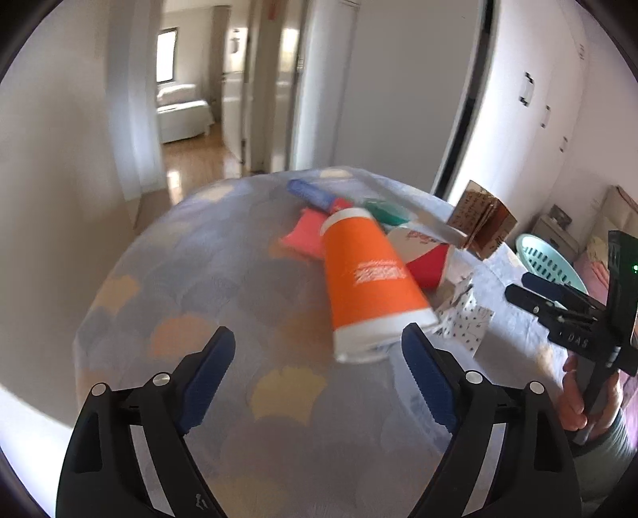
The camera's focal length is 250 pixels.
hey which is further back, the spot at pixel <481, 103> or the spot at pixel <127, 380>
The spot at pixel <481, 103> is further away.
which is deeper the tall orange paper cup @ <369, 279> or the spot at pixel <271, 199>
The spot at pixel <271, 199> is deeper.
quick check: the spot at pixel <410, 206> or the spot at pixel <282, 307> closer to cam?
Going with the spot at pixel <282, 307>.
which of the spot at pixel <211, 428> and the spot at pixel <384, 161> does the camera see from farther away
The spot at pixel <384, 161> is more distant.
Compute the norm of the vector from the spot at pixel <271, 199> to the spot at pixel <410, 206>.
~209 millimetres
